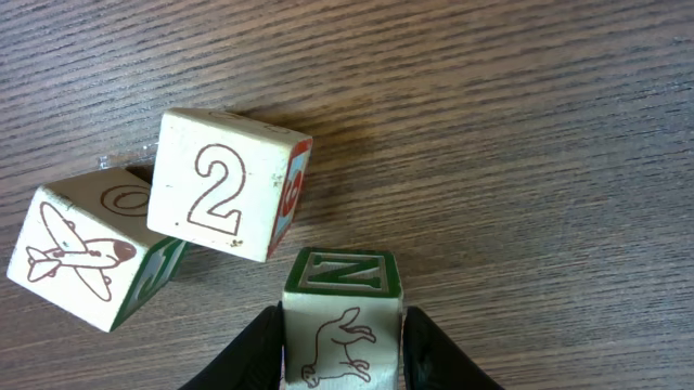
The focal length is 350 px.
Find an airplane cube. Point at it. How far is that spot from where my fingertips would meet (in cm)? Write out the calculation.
Where the fingertips would meet: pixel (342, 323), depth: about 9.5 cm
Airplane cube: pixel (92, 260), depth: about 8.6 cm
Forward = object depth - fingertip depth = 8.6 - 9.5 = -0.9 cm
Right of the fingertips: about -6.2 cm
Down from the fingertips: about -1.8 cm
Total distance = sqrt(forward^2 + right^2 + down^2) = sqrt((-0.9)^2 + (-6.2)^2 + (-1.8)^2) = 6.5 cm
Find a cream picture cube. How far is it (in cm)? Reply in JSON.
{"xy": [232, 158], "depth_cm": 7.8}
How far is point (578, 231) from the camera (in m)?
0.106
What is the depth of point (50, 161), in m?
0.114
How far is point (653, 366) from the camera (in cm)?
11.4
